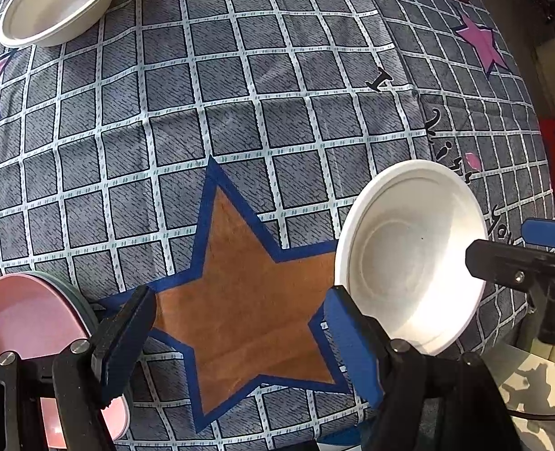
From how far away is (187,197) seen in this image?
280mm

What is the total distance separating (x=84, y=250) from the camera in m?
0.256

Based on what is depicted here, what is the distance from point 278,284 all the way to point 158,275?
0.428ft

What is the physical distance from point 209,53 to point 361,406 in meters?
0.505

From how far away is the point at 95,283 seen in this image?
0.258 meters

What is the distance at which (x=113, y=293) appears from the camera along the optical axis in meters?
0.262

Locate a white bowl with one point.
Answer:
(410, 252)

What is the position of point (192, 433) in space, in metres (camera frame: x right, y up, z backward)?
(-0.100, -0.275, -0.277)

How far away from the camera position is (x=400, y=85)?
0.324 m

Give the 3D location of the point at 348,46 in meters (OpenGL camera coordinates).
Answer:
(0.105, 0.239, -0.313)

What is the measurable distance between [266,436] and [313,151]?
368 mm

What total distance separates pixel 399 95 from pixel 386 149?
87mm

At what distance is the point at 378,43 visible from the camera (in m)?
0.320

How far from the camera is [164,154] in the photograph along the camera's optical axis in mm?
273

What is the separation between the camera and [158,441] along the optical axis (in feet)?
0.877

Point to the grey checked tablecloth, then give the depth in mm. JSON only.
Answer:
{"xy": [246, 90], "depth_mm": 287}
